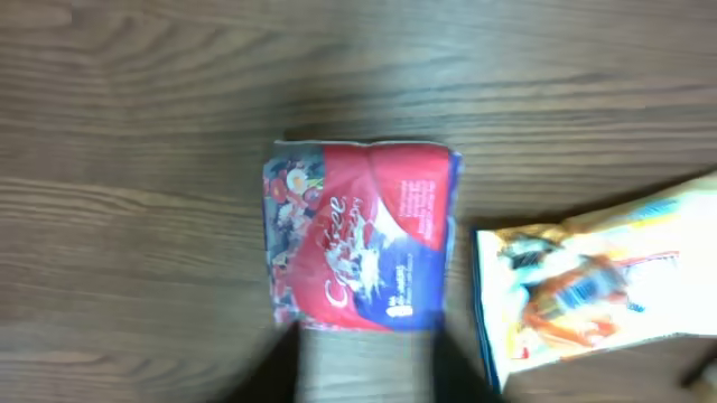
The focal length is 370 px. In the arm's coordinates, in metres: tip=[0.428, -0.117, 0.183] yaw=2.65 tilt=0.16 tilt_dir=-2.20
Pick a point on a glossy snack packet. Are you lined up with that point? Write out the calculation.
Glossy snack packet: pixel (360, 197)
Where the gripper would land: (354, 194)
Gap right in the picture: about 0.005 m
Gap up in the picture: about -0.002 m
Picture right, in the arm's axes = (cos(yaw), sin(yaw)) = (cos(2.65), sin(2.65)) = (-0.882, 0.472)
Picture up, in the arm's axes = (-sin(yaw), cos(yaw)) = (-0.472, -0.882)
Move = gap right * picture right + gap up * picture up = 0.005 * (-0.882, 0.472) + (-0.002) * (-0.472, -0.882) = (-0.003, 0.004) m
Goal = tip + move = (0.428, -0.117) + (-0.003, 0.004) = (0.425, -0.113) m
Distance to move = sqrt((-0.003)^2 + 0.004^2) = 0.005 m
Lined up (within 0.02 m)? 0.005 < 0.02, so yes
